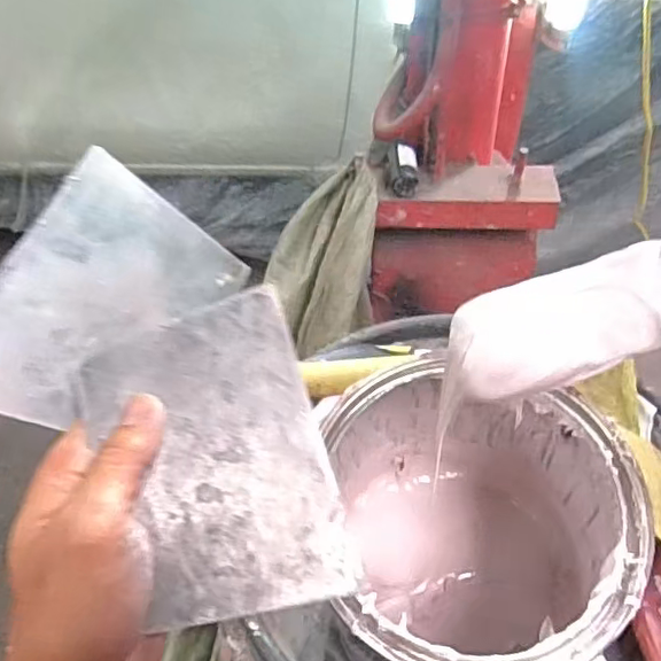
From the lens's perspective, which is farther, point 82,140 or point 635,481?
point 82,140

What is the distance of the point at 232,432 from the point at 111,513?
66 mm

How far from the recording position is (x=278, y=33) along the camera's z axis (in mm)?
1453

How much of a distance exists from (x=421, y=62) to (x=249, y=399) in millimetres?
558

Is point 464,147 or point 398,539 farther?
point 464,147

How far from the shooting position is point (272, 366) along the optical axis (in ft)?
0.979

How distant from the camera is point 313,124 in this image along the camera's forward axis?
1615 mm

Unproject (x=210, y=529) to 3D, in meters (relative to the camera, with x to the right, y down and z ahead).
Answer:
(-0.049, 0.081, 0.264)

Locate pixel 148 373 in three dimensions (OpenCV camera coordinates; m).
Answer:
(-0.078, 0.018, 0.278)

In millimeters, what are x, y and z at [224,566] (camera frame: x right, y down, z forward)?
(-43, 95, 261)

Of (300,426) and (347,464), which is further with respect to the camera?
(347,464)

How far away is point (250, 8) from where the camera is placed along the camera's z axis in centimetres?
140.7

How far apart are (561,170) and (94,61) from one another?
1086mm

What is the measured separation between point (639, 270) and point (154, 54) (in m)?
1.479

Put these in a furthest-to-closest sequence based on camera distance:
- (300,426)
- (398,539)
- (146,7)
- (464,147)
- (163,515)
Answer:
(146,7)
(464,147)
(398,539)
(300,426)
(163,515)

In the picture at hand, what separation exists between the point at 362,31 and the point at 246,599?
55.25 inches

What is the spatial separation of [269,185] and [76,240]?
1477 millimetres

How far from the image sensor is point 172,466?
269mm

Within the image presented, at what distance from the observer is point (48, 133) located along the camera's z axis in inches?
64.43

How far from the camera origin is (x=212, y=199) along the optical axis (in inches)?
68.84

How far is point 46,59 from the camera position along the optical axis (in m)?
1.498

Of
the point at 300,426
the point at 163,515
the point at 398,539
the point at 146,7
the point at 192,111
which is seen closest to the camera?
the point at 163,515

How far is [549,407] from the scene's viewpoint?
0.335 m
